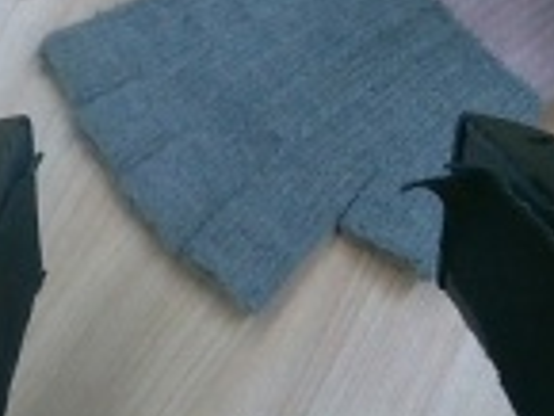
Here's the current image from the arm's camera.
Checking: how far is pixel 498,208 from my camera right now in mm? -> ~97 mm
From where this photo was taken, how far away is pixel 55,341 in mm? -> ~195 mm
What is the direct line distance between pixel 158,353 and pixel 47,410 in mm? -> ~29 mm
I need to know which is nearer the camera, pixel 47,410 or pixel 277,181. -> Pixel 47,410
